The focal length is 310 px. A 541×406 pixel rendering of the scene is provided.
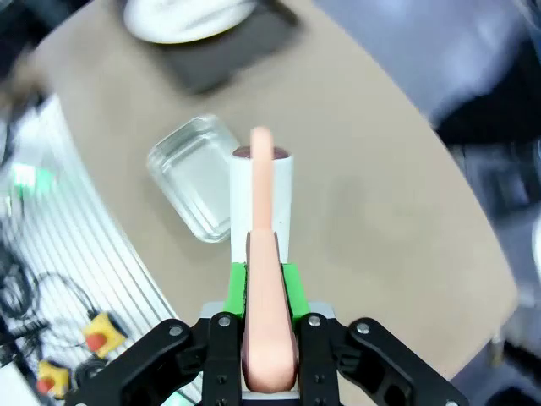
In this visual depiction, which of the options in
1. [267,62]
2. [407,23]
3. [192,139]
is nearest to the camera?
[192,139]

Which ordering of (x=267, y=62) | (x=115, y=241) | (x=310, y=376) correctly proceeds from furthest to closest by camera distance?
(x=115, y=241)
(x=267, y=62)
(x=310, y=376)

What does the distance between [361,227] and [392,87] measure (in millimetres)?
292

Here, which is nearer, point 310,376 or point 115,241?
point 310,376

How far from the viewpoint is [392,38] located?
1.53m

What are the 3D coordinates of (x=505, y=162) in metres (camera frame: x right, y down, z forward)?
(1.241, -0.242, 1.283)

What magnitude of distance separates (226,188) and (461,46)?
2.00m

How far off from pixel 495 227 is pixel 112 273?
177.3 centimetres

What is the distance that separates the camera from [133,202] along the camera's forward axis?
0.50 m

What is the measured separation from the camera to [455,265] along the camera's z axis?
1.698 feet

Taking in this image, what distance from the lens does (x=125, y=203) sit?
1.641 feet

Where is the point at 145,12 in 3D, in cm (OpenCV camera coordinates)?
(-27.0, -42.1, 52.4)

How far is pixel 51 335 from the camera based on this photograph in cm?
59.2

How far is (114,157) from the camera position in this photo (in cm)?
50.9

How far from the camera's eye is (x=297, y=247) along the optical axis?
19.92 inches

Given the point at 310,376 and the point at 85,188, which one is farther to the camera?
the point at 85,188

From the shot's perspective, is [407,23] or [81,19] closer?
[81,19]

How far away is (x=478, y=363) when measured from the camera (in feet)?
4.34

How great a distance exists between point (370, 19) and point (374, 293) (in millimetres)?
1712

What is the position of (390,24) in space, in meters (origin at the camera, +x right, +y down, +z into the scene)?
(0.725, -1.122, 1.543)

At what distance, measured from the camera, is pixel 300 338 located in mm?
98

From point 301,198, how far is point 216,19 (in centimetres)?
39.9

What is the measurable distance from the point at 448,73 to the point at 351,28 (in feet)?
2.14
